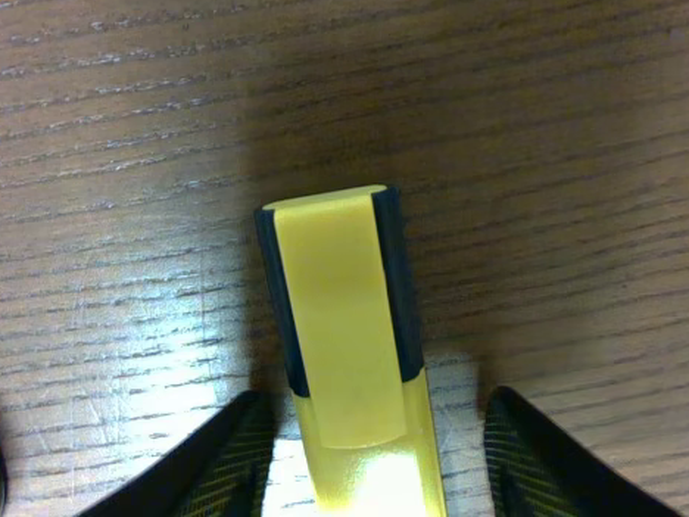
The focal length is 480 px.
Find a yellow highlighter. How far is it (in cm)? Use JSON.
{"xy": [330, 234], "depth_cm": 7.1}
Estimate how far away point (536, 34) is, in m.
0.083
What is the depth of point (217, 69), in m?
0.082
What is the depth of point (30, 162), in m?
0.084
